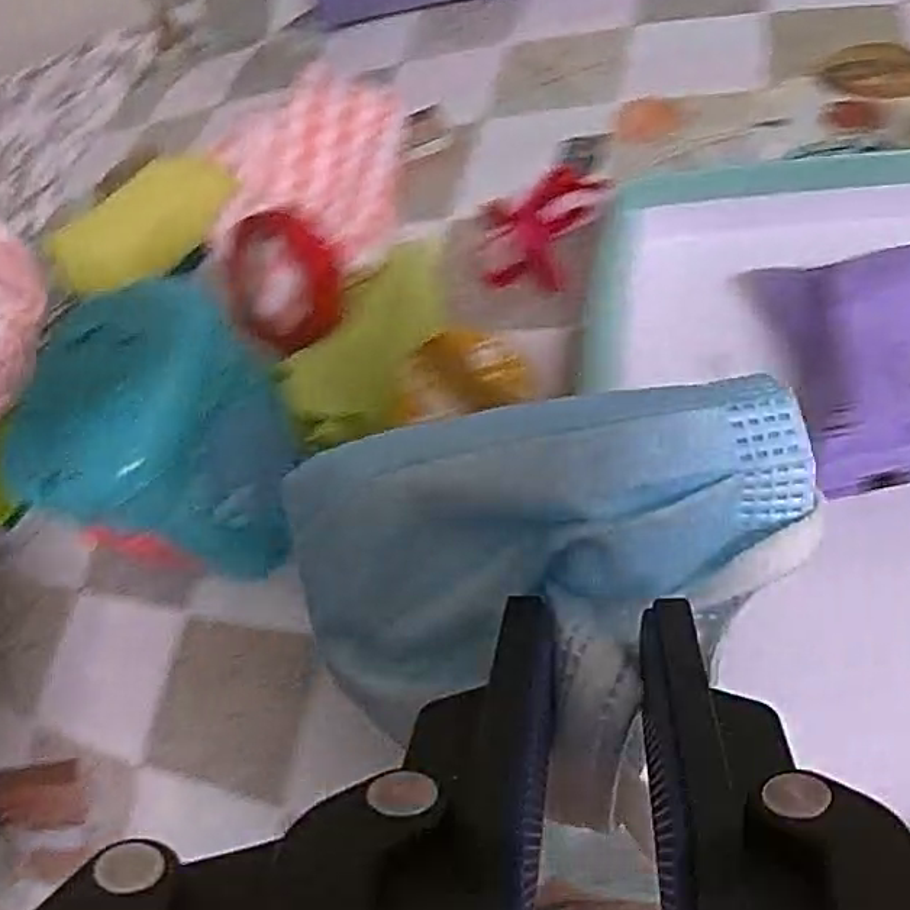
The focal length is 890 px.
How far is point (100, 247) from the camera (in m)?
0.36
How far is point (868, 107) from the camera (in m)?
0.34
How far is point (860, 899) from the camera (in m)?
0.06
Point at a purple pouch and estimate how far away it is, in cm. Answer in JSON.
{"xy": [846, 325], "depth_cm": 24.0}
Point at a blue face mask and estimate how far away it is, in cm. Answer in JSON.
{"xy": [597, 507], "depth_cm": 12.9}
